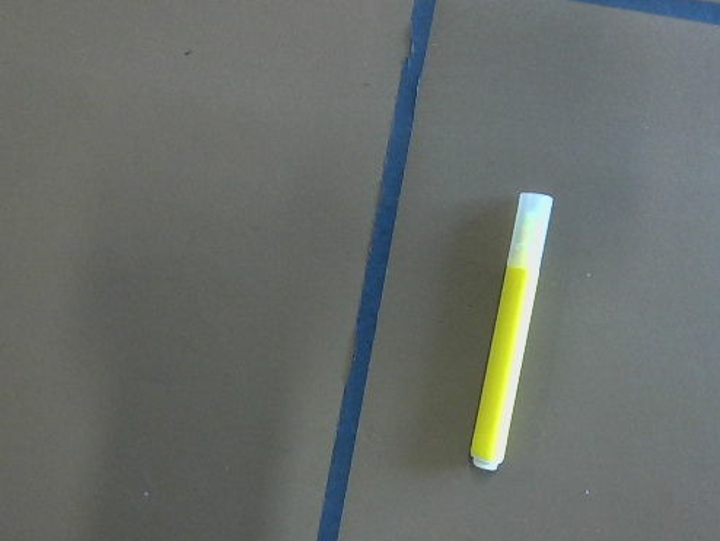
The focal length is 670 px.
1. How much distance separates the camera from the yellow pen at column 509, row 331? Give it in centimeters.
31.8 centimeters
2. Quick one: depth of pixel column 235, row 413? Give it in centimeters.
33.4 centimeters
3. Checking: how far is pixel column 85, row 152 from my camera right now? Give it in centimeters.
33.5 centimeters
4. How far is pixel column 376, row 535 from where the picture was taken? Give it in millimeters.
332 millimeters
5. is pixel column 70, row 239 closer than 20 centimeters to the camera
no
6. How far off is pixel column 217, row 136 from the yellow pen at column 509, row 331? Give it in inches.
6.7 inches
